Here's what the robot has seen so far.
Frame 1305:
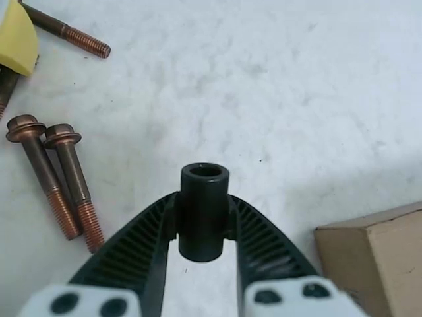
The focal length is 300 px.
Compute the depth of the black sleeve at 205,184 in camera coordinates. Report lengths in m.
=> 0.116
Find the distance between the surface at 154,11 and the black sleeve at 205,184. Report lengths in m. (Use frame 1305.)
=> 0.161
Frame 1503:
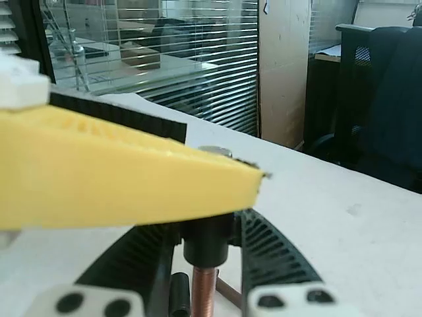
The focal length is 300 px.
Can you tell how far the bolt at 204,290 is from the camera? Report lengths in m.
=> 0.135
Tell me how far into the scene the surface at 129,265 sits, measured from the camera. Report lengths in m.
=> 0.090
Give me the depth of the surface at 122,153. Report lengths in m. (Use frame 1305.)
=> 0.188
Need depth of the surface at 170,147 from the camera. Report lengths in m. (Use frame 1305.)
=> 0.194
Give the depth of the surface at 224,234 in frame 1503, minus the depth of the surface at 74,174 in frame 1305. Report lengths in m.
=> -0.043
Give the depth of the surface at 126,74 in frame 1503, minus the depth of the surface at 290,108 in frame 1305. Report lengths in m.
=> 1.005
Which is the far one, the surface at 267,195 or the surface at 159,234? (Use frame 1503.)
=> surface at 267,195
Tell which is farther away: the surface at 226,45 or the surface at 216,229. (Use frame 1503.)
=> surface at 226,45
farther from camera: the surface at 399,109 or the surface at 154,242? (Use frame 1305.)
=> surface at 399,109
